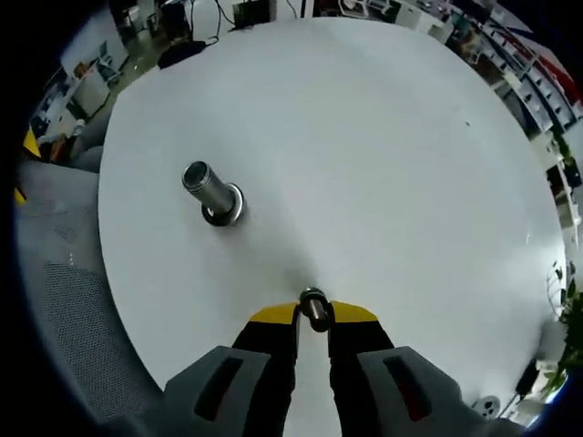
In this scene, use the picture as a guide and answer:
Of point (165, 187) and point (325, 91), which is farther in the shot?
point (325, 91)

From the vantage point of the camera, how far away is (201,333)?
128mm

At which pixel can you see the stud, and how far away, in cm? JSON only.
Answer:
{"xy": [202, 186], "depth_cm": 9.6}

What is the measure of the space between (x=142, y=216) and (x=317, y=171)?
0.618 feet

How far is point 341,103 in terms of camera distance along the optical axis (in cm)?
20.2

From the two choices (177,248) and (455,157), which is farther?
(455,157)

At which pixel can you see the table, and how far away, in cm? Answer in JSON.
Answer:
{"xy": [383, 165], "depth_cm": 18.1}

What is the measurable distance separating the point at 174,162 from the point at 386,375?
237 millimetres

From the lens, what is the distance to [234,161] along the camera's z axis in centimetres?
17.1

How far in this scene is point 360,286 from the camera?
0.488 feet

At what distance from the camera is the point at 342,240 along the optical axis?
158mm

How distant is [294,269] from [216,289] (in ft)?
0.224

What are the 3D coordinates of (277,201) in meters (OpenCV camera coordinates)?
(-0.023, -0.015, 0.163)

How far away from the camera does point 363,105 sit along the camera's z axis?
0.204m

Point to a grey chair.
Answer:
(55, 291)

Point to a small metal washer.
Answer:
(312, 304)

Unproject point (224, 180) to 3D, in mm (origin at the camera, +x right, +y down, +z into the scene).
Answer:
(-74, -35, 165)

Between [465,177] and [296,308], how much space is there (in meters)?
0.262

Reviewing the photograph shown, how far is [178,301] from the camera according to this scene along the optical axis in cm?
13.4

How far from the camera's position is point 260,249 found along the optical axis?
0.497 ft

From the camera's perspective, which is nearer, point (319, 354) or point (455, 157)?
point (319, 354)
